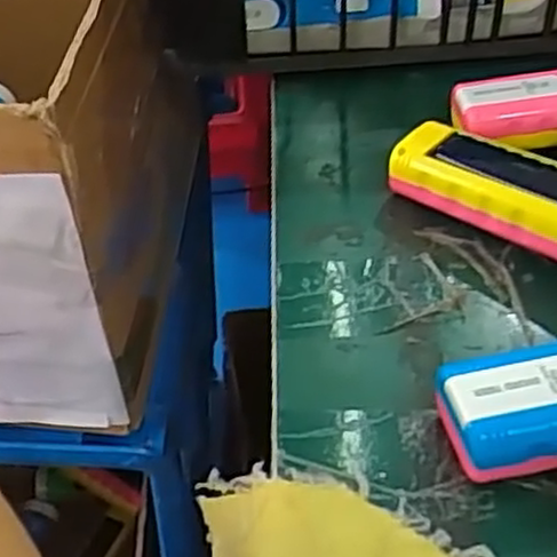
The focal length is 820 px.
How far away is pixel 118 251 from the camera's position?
48.5 cm

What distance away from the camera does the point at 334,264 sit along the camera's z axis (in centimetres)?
42.3

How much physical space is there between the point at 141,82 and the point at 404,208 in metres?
0.198

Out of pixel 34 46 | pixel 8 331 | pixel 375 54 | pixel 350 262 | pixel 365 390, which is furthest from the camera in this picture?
pixel 34 46

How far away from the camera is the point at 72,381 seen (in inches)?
20.47

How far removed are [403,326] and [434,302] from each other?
0.020 meters

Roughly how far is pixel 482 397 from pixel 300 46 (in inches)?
11.44

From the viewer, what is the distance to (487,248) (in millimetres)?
425

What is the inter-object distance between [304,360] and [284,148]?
6.17 inches

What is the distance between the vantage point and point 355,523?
326 millimetres

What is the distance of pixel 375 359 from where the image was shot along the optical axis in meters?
0.383

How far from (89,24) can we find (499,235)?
241 millimetres

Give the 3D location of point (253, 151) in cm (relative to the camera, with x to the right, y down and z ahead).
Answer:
(-4.4, -22.2, 143.7)

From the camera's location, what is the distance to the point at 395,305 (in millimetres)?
405

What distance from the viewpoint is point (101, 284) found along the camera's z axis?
1.522 feet

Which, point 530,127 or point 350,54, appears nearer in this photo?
point 530,127

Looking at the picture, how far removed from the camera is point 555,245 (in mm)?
399

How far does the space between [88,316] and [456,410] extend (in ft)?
0.741

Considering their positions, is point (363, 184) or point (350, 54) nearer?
point (363, 184)

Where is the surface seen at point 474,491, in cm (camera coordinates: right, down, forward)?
(7.2, 7.9, 33.8)

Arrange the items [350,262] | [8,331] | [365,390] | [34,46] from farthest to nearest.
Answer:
[34,46], [8,331], [350,262], [365,390]

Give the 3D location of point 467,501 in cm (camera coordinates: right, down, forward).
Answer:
(6.9, 8.2, 33.6)
